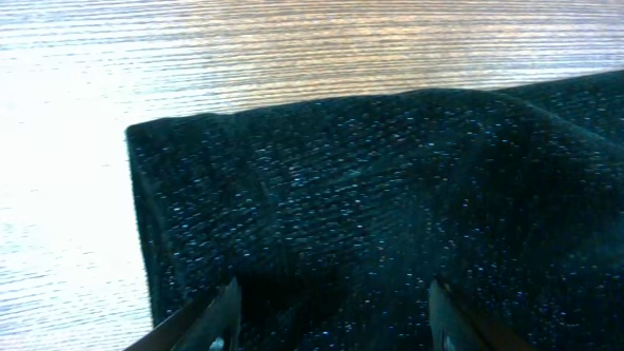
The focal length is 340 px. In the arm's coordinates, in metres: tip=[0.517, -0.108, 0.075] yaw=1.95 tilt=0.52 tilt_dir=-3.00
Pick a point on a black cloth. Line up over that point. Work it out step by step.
Black cloth: at (335, 197)
Going straight down, the gripper lands at: (316, 249)
Gap right in the image ≈ 0.008 m
Gap up in the image ≈ 0.024 m
Image right, in the arm's axes = (cos(yaw), sin(yaw)) = (cos(1.95), sin(1.95)) = (-0.370, 0.929)
Image up, in the arm's axes = (-sin(yaw), cos(yaw)) = (-0.929, -0.370)
Move = gap right × image right + gap up × image up = 0.008 × (-0.370, 0.929) + 0.024 × (-0.929, -0.370) = (-0.025, -0.001) m
Target = tip + move = (0.517, -0.108) + (-0.025, -0.001) = (0.492, -0.109) m
Distance to move = √((-0.025)² + (-0.001)²) = 0.025 m
Lined up already (within 0.02 m)? 0.025 ≥ 0.02, so no
